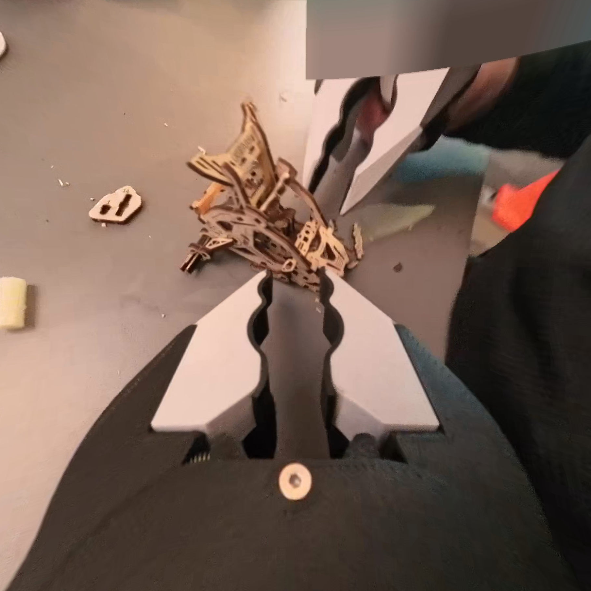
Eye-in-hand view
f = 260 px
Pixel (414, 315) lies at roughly 20.1 centimetres from the camera.
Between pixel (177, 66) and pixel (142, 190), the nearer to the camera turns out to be pixel (142, 190).
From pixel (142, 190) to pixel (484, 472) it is 22.3 centimetres.
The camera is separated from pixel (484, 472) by 5.3 centimetres.
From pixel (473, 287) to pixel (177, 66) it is 31.6 centimetres.
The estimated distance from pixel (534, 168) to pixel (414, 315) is 222.5 centimetres.
